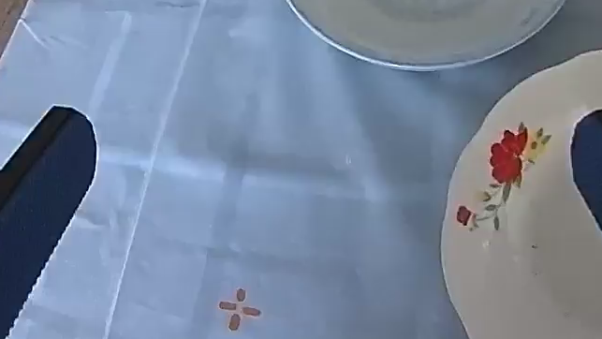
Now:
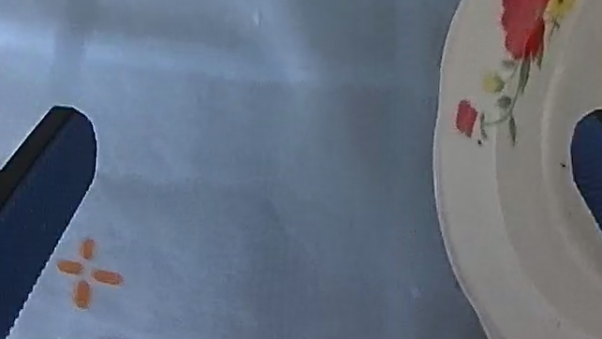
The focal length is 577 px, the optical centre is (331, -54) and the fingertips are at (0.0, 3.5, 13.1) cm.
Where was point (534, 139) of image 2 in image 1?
[516, 230]
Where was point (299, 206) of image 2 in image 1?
[371, 271]
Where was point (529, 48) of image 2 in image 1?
[510, 176]
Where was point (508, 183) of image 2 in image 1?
[493, 254]
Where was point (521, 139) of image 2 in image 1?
[502, 228]
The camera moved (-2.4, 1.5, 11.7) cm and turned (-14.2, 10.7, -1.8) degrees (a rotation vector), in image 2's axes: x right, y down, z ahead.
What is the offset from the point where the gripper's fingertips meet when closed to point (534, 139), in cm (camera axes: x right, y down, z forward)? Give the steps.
Match in image 1: (516, 230)
Lens distortion: too large to triangulate
Depth ≈ 15.3 cm
Right of the camera ≈ 5.9 cm
Down from the camera ≈ 5.6 cm
From the fingertips = (right, down, depth) - fingertips = (5.9, 5.6, 15.3) - (0.0, 3.5, 13.1) = (5.9, 2.1, 2.2) cm
Is that point where the fingertips would close? no
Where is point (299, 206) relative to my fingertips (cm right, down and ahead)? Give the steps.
Match in image 1: (371, 271)
Lens distortion: too large to triangulate
Depth ≈ 14.7 cm
Right of the camera ≈ -0.9 cm
Down from the camera ≈ 7.1 cm
From the fingertips = (right, down, depth) - fingertips = (-0.9, 7.1, 14.7) - (0.0, 3.5, 13.1) = (-0.9, 3.6, 1.6) cm
Is that point where the fingertips would close? no
